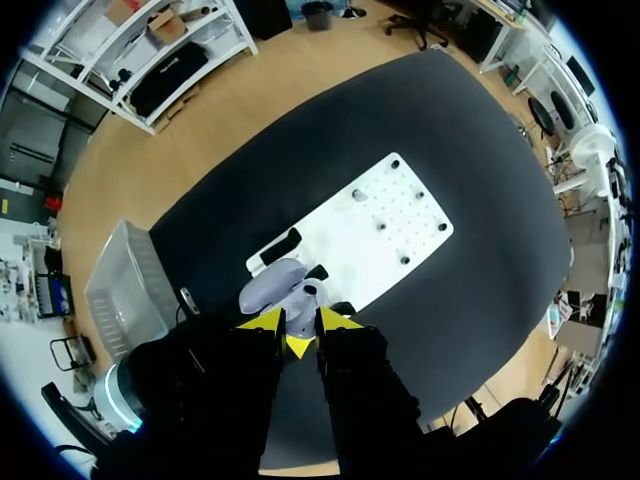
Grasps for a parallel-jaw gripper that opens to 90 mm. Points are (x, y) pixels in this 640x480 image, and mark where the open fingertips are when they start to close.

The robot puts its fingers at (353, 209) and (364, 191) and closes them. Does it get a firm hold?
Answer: Yes

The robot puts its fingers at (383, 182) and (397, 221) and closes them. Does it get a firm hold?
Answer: No

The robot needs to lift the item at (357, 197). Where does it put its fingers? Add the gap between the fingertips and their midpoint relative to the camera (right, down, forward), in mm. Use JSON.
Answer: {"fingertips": [[351, 209], [363, 190]], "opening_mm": 34, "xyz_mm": [71, -48, 295]}

